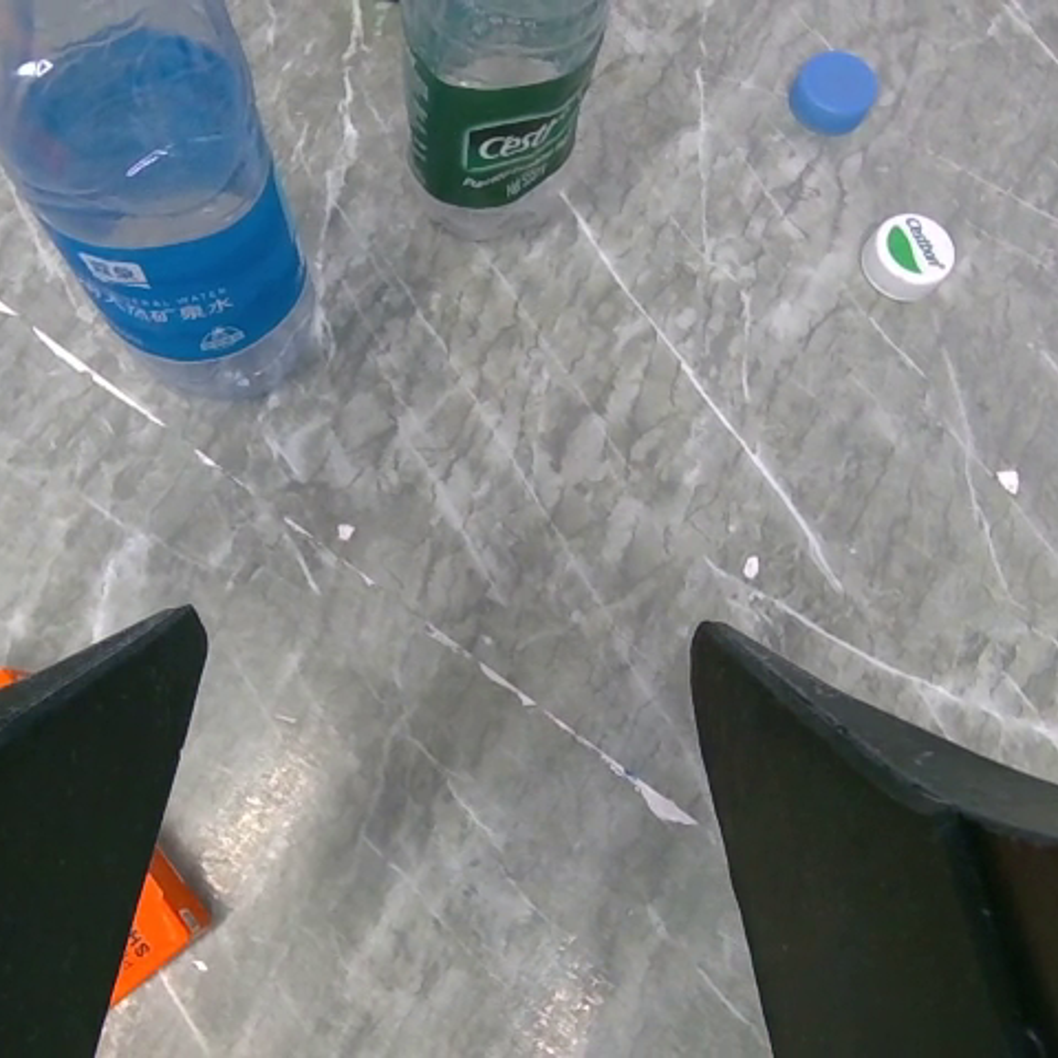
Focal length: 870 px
With the blue label @ x=199, y=298 as the reference, is the blue-rimmed cap @ x=836, y=87 to its left or right in the image?
Answer: right
relative to the camera, is the blue label @ x=199, y=298 farther or closer than the blue-rimmed cap @ x=836, y=87?
Answer: closer
Is the blue-rimmed cap @ x=836, y=87 less wide than 0.6 inches? (yes/no)
Answer: no
From the camera's view, to reach the blue-rimmed cap @ x=836, y=87, which way must the green label @ x=488, y=144 travel horizontally?
Answer: right
